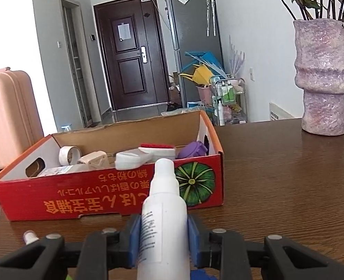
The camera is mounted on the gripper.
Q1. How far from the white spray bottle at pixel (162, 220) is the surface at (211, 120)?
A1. ~233.1 cm

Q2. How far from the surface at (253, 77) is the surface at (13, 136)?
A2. ~164.8 cm

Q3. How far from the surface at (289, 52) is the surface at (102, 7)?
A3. ~426.9 cm

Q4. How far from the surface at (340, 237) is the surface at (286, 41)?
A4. ~110.2 cm

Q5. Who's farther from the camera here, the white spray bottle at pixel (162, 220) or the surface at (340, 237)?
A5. I think the surface at (340, 237).

